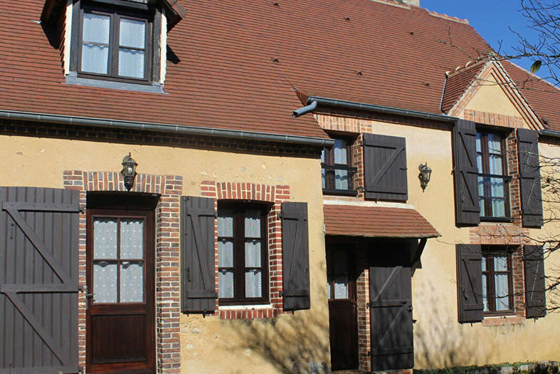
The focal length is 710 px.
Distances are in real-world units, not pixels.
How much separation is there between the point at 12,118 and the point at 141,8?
2.64 metres

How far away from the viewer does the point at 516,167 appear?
13950 millimetres

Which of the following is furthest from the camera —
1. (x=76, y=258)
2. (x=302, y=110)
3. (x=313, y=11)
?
(x=313, y=11)

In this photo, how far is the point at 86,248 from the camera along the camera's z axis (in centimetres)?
918

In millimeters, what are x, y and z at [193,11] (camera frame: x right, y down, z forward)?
(-1503, -3039, 12518)

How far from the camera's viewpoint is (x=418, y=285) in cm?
1231

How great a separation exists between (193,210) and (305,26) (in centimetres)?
619

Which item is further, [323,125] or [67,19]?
[323,125]

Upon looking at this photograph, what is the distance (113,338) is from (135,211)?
168cm

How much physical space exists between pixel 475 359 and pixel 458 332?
637 millimetres

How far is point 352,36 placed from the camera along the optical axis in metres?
14.7

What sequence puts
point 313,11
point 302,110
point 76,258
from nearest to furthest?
1. point 76,258
2. point 302,110
3. point 313,11

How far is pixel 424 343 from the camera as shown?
12.2m

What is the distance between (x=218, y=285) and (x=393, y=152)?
169 inches

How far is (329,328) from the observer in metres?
11.8

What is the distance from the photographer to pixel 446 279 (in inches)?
497

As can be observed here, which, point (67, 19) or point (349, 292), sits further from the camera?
point (349, 292)

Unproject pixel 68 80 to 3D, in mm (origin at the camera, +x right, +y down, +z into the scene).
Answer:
(-2822, -1423, 9663)

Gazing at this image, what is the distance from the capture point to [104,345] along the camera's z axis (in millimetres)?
9224

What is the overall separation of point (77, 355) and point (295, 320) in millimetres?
3008

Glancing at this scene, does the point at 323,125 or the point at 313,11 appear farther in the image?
the point at 313,11

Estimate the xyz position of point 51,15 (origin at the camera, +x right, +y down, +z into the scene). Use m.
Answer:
(-3.24, -2.43, 10.32)

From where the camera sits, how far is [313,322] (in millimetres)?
10112
